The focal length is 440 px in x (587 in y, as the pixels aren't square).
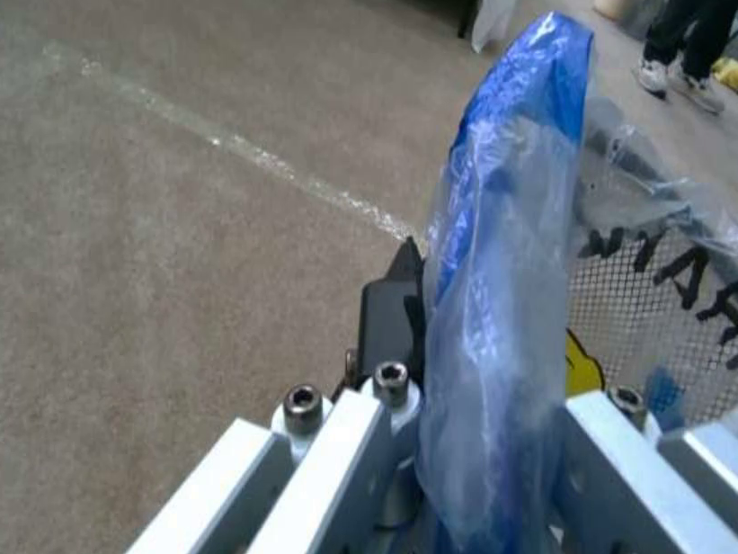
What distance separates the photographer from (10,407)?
41.6 centimetres

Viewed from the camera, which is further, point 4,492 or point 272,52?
point 272,52

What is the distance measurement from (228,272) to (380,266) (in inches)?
8.60

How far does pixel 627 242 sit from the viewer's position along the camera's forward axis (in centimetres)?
18.1

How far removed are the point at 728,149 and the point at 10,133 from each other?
2.195 metres

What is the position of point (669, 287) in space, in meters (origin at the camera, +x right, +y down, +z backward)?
(0.130, 0.003, -0.181)

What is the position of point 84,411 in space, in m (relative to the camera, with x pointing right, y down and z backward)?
(-0.270, 0.096, -0.430)

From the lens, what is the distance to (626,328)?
19.5 centimetres

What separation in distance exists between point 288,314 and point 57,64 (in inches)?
22.04

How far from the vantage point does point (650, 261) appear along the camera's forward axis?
7.13 inches

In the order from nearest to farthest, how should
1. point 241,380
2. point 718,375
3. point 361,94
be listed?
point 718,375
point 241,380
point 361,94

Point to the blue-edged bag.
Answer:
[510,223]

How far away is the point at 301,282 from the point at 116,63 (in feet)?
1.709

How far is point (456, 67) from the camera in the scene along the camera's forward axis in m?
1.305

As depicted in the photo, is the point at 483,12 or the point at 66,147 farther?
the point at 483,12

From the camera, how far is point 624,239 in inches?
7.12

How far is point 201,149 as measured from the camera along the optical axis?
0.728 meters

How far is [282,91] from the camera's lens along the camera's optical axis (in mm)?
925
